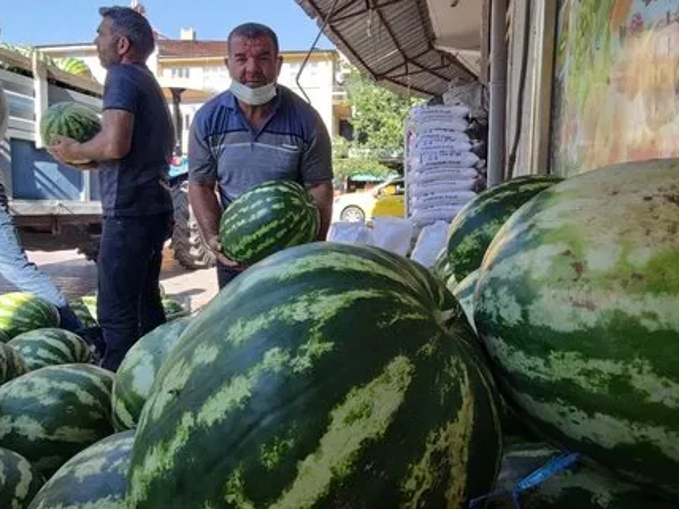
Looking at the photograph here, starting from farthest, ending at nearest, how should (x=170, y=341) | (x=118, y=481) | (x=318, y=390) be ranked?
1. (x=170, y=341)
2. (x=118, y=481)
3. (x=318, y=390)

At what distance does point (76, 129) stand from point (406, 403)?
5184 millimetres

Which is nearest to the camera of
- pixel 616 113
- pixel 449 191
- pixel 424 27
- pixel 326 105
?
pixel 616 113

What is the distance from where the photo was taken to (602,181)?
3.14 ft

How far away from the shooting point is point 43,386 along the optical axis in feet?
6.15

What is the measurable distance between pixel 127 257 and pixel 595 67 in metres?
2.66

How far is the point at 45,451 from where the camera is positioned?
176cm

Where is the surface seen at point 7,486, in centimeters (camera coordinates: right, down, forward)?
(-68, 47, 148)

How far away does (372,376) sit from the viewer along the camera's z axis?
82 centimetres

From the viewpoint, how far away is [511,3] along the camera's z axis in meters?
6.12

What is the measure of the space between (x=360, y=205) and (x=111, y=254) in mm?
13550

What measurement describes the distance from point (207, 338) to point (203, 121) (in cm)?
338

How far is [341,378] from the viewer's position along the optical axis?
810mm

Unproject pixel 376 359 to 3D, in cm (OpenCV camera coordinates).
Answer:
(4, 12, 83)

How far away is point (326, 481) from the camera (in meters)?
0.77

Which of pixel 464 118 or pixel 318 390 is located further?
pixel 464 118

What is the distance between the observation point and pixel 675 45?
2.27 metres

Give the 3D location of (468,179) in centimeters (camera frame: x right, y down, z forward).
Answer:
(123, -71, 707)

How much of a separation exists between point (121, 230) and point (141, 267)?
0.25 metres

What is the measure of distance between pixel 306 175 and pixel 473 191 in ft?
11.0

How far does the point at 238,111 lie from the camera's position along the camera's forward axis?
4.08 metres

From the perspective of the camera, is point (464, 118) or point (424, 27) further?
point (424, 27)

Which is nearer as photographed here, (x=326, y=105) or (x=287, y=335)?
(x=287, y=335)
